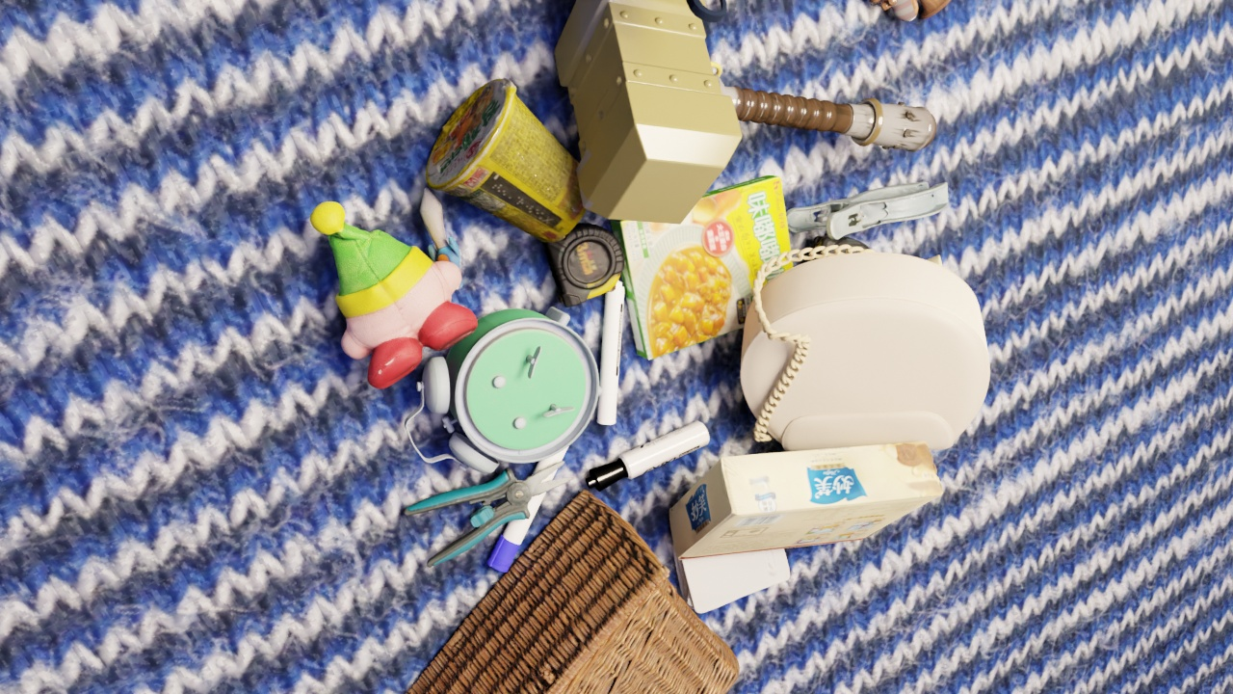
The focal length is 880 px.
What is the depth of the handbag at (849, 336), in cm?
79.4
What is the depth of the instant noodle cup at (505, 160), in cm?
69.7
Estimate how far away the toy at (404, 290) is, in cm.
67.7
